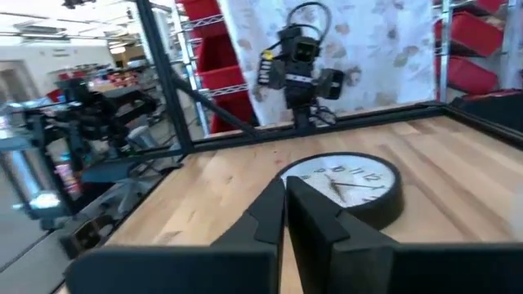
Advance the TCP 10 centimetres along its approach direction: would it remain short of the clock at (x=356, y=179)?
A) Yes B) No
A) Yes
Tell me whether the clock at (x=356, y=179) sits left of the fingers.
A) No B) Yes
A) No
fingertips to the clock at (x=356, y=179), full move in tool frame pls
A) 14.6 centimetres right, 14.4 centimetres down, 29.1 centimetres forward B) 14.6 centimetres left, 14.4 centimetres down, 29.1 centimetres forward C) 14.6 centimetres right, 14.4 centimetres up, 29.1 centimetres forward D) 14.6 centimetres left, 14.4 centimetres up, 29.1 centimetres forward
A) 14.6 centimetres right, 14.4 centimetres down, 29.1 centimetres forward
